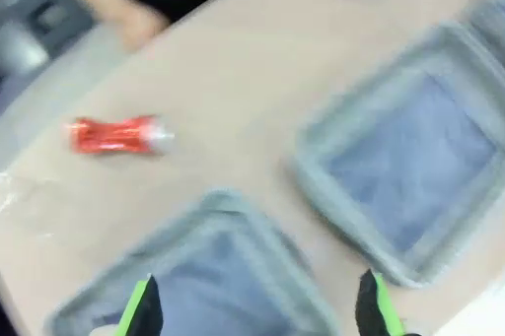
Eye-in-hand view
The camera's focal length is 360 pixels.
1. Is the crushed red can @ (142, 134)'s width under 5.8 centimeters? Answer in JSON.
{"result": true}
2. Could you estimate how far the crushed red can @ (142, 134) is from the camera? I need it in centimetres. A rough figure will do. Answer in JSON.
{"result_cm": 44}
